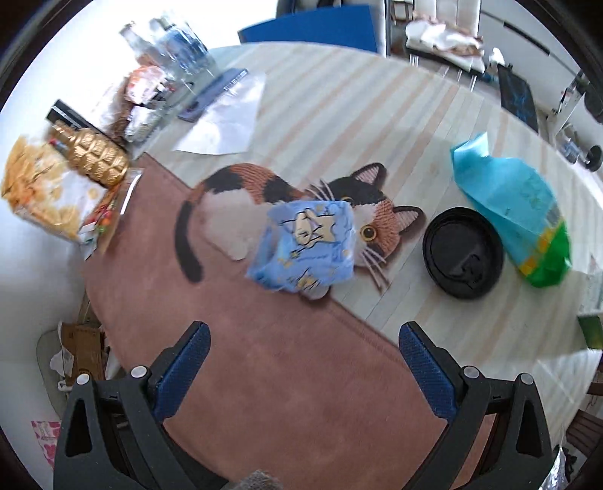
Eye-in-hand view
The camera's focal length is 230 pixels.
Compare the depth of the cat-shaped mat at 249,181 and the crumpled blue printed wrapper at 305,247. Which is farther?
cat-shaped mat

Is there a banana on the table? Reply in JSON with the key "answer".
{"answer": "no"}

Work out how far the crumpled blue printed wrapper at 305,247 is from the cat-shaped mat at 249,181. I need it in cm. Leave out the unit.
12.7

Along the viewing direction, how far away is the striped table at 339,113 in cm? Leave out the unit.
26.3

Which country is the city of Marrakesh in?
Morocco

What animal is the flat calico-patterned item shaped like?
A cat

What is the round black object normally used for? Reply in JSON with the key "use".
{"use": "covering a cup"}

